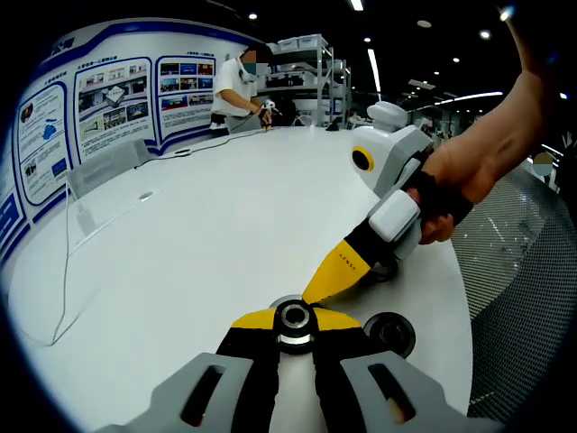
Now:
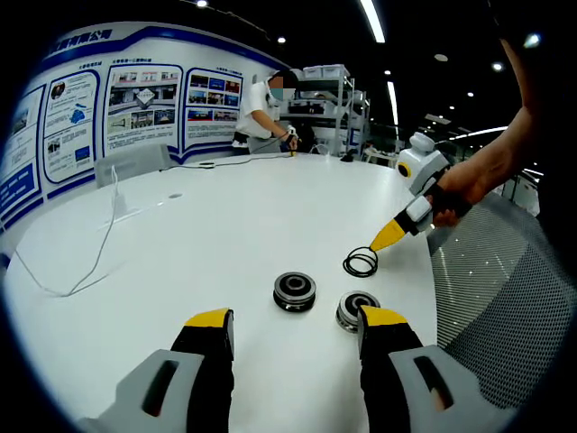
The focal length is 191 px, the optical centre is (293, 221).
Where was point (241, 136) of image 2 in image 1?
[218, 117]
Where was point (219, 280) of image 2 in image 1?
[193, 314]
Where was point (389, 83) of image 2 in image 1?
[369, 50]
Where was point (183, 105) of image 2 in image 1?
[155, 96]
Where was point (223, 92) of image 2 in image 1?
[195, 76]
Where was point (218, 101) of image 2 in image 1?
[192, 85]
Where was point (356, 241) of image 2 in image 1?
hidden
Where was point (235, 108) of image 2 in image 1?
[210, 90]
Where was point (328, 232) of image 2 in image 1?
[326, 220]
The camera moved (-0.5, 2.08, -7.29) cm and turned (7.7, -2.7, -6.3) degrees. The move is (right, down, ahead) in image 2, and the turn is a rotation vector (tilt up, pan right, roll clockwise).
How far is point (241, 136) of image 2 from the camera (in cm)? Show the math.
Same point in image 1: (218, 117)
Lens distortion: too large to triangulate
Estimated depth: about 153.1 cm
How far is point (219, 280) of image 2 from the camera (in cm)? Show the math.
Same point in image 1: (193, 314)
Lens distortion: too large to triangulate
Estimated depth: about 20.2 cm
